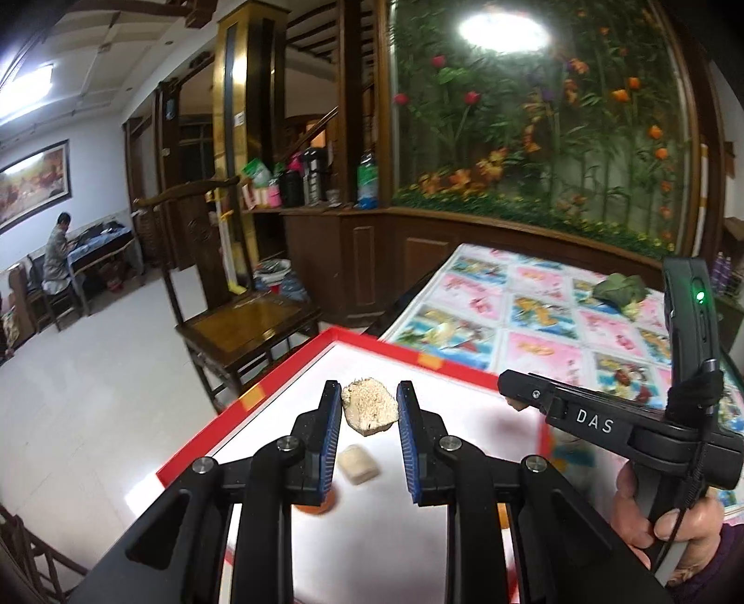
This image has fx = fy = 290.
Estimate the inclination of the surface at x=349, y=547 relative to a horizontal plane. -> 1 deg
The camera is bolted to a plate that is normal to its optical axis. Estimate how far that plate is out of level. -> 63 deg
